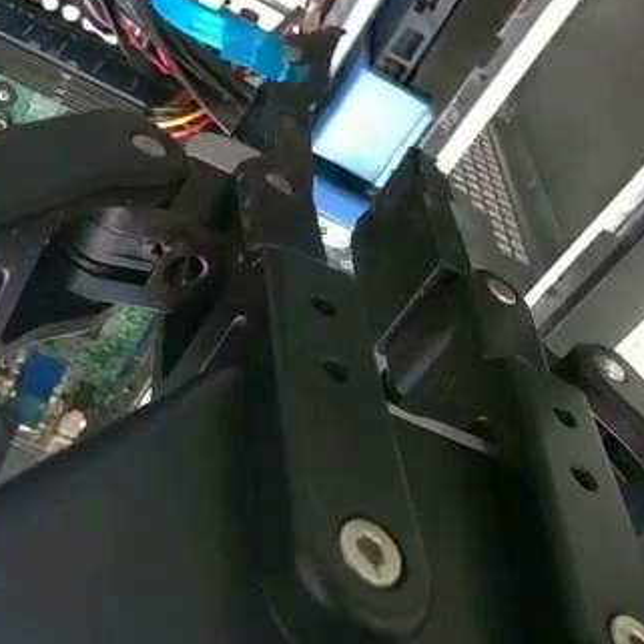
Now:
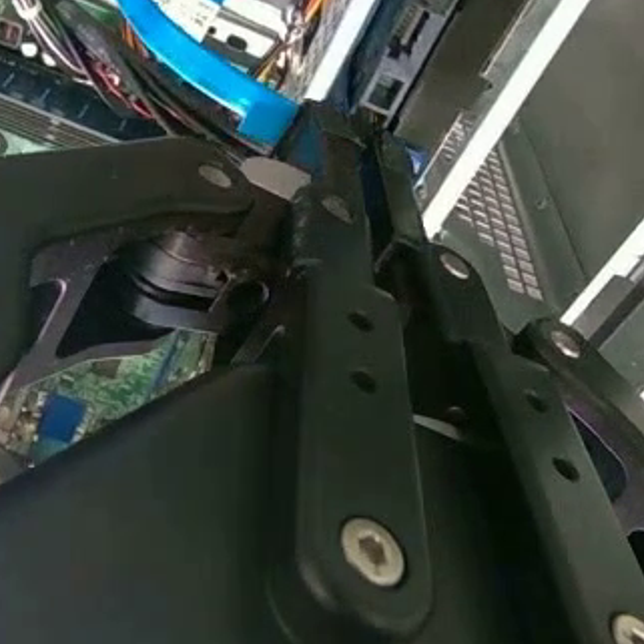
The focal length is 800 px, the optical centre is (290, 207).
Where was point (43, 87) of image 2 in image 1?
[59, 40]
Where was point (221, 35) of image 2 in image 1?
[235, 7]
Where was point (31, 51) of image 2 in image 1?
[52, 4]
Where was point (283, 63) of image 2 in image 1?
[298, 30]
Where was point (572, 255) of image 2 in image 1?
[558, 228]
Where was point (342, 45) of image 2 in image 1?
[369, 1]
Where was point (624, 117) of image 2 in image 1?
[614, 103]
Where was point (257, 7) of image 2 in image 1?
out of view
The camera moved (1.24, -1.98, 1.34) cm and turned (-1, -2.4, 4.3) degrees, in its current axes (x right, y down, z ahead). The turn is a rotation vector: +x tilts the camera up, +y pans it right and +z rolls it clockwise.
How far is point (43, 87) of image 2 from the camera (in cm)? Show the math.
Same point in image 1: (59, 40)
Lens distortion: small
Corrected for the turn = (59, 40) rotated by (1, 2.4, -4.3) degrees = (82, 44)
Disparity in y = 44 - 87 = -43 px
Pixels from centre = 44 - 207 = -163 px
Depth = (focal length * move down - pixels from centre * move ahead) / disparity = (800 * (-1.98) - (-163) * 1.34) / (-43) = (-1584 - (-218.42)) / (-43) = -1365.58 / (-43) = 31.8 cm
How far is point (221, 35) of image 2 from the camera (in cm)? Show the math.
Same point in image 1: (235, 7)
Lens distortion: small
Corrected for the turn = (235, 7) rotated by (1, 2.4, -4.3) degrees = (253, -4)
Disparity in y = -4 - 35 = -39 px
Pixels from centre = -4 - 207 = -211 px
Depth = (focal length * move down - pixels from centre * move ahead) / disparity = (800 * (-1.98) - (-211) * 1.34) / (-39) = (-1584 - (-282.74)) / (-39) = -1301.26 / (-39) = 33.4 cm
